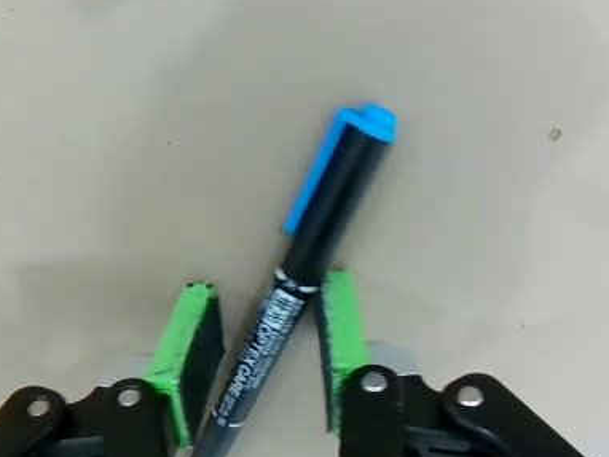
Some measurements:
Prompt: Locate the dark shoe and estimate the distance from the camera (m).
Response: Not found.

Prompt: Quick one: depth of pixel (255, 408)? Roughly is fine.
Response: 0.17 meters.

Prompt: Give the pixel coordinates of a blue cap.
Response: (337, 180)

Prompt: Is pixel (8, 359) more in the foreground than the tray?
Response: No tray visible.

